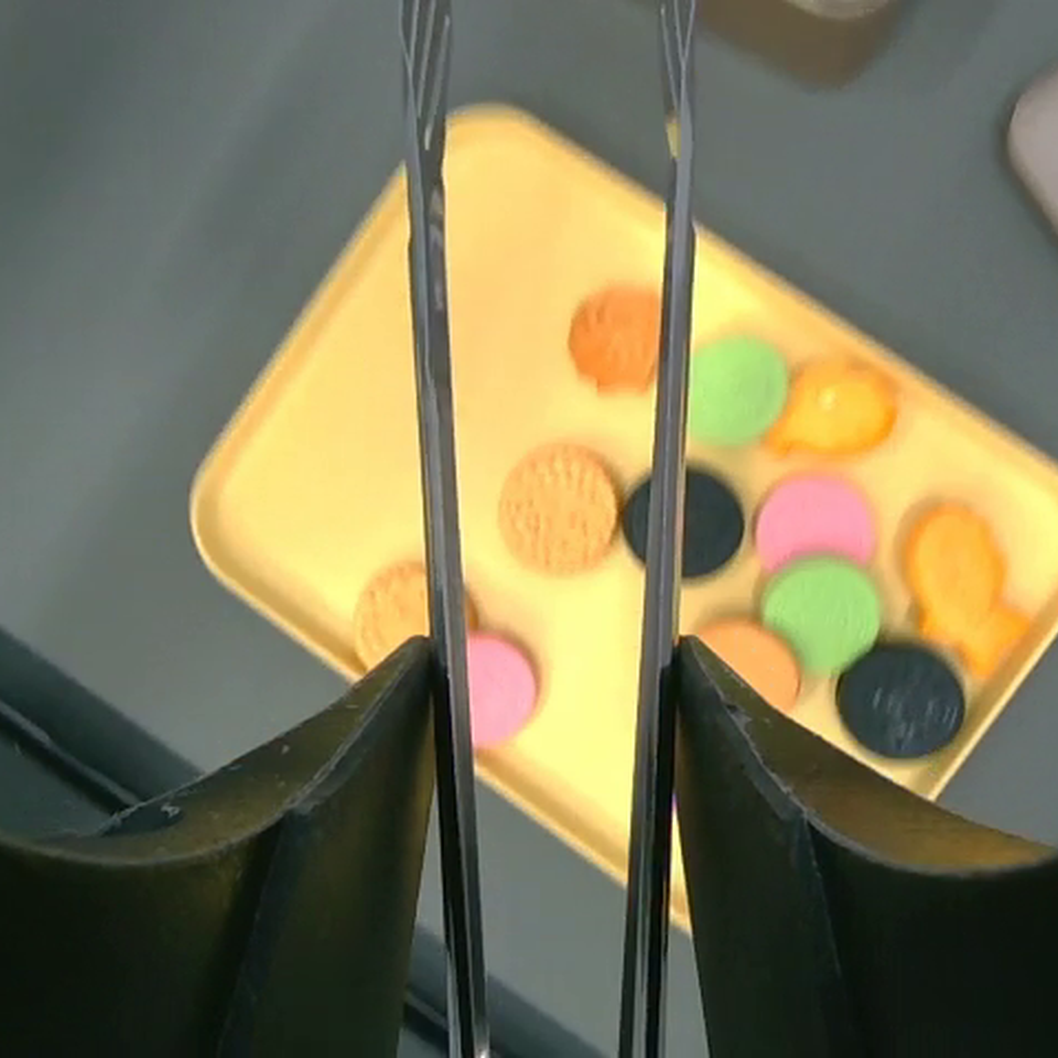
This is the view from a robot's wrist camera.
<question>In the robot's view, is the black cookie seen at <900, 699> narrower than 18 mm? Return a boolean.</question>
<answer>False</answer>
<question>Is the yellow tray seen at <307, 483> to the right of the black cookie seen at <900, 699> or to the left of it, in the image?</question>
<answer>left</answer>
<question>Is the round orange cookie seen at <558, 505> narrow enough to grasp if the fingers open to 100 mm? Return a boolean.</question>
<answer>True</answer>
<question>Which direction, right or left, gets the round orange cookie seen at <558, 505> over to the yellow tray seen at <307, 483>?</question>
<answer>left</answer>
